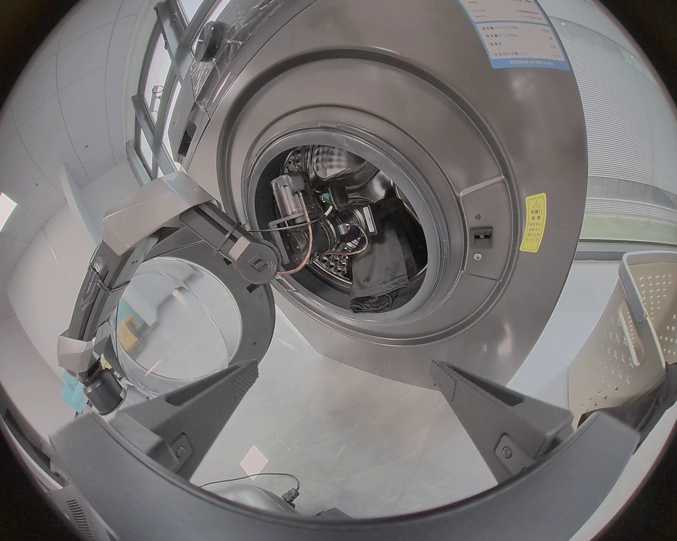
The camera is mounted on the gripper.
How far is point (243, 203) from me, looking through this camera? Point (243, 203) sits about 29.7 centimeters away.
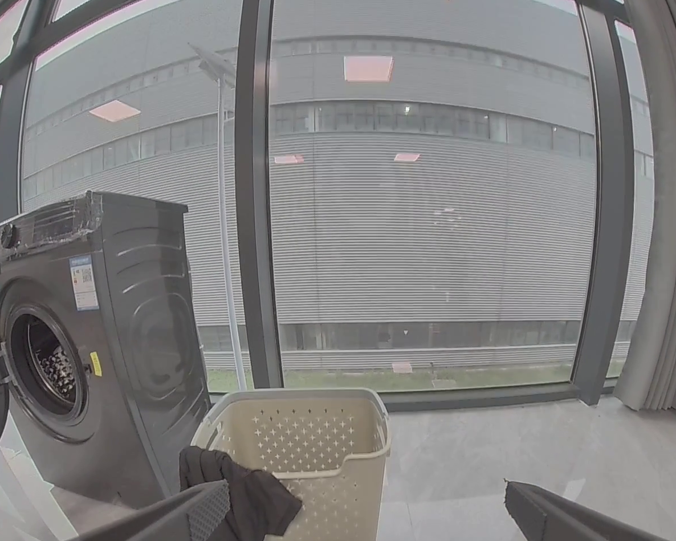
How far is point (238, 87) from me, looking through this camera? Point (238, 87) sits about 96.9 centimeters away.
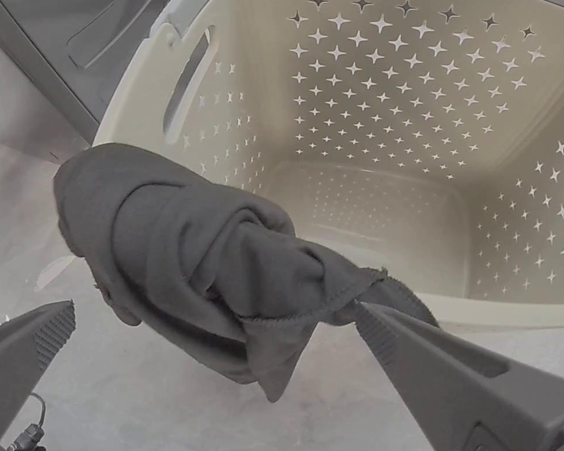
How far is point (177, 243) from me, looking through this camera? Point (177, 243) sits about 9.9 centimeters away.
